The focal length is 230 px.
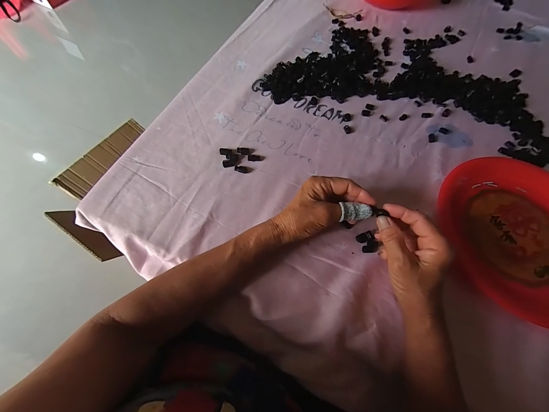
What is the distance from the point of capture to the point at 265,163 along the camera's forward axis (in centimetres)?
40.0

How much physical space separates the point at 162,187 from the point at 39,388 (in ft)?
0.844

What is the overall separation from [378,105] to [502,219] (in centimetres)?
29.2

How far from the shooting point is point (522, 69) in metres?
0.531

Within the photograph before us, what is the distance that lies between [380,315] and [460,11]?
2.716 feet

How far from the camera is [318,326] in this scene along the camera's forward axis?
0.292 m

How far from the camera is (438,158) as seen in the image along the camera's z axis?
419 millimetres

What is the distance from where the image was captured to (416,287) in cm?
25.9

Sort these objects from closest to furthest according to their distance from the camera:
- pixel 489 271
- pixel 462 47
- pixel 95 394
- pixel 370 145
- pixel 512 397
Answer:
pixel 95 394
pixel 512 397
pixel 489 271
pixel 370 145
pixel 462 47

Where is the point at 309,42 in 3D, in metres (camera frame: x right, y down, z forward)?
(0.083, -0.384, 0.542)

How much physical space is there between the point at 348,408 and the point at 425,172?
0.375 meters

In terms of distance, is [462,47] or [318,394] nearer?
[318,394]

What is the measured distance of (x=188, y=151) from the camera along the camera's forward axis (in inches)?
15.86

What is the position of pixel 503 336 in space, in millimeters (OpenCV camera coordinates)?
(299, 171, 301)

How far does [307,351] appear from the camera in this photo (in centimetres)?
28.6

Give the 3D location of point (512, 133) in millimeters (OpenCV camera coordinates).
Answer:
(468, -143, 453)

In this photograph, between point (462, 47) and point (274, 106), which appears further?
point (462, 47)

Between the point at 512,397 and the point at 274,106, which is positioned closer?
the point at 512,397

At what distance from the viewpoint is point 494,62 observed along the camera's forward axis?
1.758 feet

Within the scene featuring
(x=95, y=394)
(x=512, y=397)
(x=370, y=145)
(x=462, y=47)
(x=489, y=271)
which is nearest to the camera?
(x=95, y=394)

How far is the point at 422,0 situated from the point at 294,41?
40.5 centimetres

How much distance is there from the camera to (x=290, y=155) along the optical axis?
41.2 cm

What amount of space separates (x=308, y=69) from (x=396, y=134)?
22.5 centimetres
